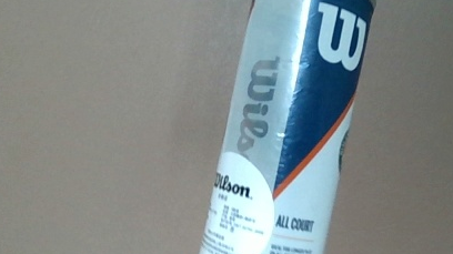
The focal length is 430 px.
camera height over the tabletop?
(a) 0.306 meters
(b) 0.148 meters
(a)
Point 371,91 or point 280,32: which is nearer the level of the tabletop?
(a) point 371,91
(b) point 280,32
(a)
